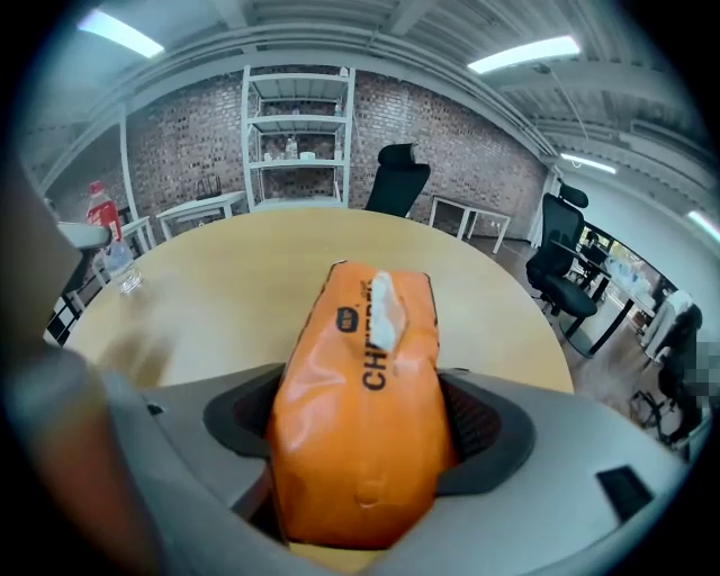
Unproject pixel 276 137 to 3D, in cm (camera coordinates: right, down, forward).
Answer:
(-99.3, -178.9, 155.1)

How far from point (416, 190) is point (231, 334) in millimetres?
1021

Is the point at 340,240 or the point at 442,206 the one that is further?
the point at 442,206

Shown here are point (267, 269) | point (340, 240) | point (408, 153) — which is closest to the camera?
point (267, 269)

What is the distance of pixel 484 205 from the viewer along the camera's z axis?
2668 millimetres

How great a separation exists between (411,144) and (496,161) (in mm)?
3248

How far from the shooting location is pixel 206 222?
1785 millimetres

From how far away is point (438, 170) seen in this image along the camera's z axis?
7.400 feet

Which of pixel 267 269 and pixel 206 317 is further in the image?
pixel 267 269

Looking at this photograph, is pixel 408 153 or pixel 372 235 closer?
pixel 372 235

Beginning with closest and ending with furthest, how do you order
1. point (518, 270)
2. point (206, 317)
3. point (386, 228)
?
1. point (206, 317)
2. point (386, 228)
3. point (518, 270)

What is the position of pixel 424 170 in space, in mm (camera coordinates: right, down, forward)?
(358, -629, 790)

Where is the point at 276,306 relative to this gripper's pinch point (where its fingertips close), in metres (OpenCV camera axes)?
(-0.092, -0.029, 0.085)

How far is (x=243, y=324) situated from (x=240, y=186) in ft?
8.289

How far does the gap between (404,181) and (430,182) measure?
198.8cm

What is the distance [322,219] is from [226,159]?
229.1 cm

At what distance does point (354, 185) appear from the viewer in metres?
2.143

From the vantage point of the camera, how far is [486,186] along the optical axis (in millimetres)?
2589

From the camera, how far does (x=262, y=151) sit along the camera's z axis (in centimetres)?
160.1

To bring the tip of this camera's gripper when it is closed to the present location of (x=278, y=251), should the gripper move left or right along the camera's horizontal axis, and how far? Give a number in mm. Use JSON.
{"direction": "left", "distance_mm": 154}

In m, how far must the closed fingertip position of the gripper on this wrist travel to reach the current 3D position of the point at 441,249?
0.357

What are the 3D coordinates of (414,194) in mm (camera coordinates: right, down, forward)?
(314, -518, 867)

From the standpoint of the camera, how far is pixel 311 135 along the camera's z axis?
1.646m

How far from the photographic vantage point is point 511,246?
3127mm

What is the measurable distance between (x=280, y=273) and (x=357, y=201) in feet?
7.727

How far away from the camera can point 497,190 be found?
2701mm
